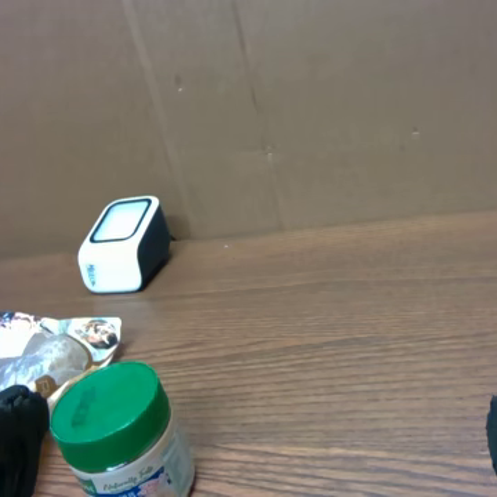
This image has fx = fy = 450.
How far ahead along the tool axis is the packet seen at <22, 349> from the TCP? A rough figure will do.
=> Around 25 cm forward.
What's the sideways correction so the jaws line up with the packet seen at <22, 349>? A rough figure will do.
=> That's 23 cm to the left.
